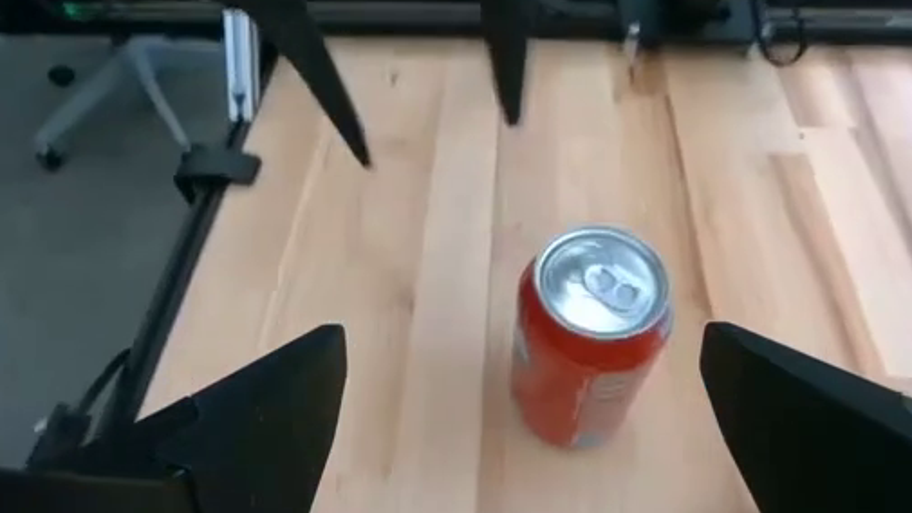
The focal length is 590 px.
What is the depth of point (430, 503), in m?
0.298
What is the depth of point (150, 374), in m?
0.342
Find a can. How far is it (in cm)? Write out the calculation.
Position in the image: (595, 311)
Edge pixels: (514, 331), (664, 343)
Apparent size = √((664 − 514)² + (343 − 331)²) = 150 px
Physical size ≈ 6.1 cm
Depth = focal length × physical size / apparent size = 590 × 6.1 / 150 = 24.0 cm
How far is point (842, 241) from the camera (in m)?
0.386
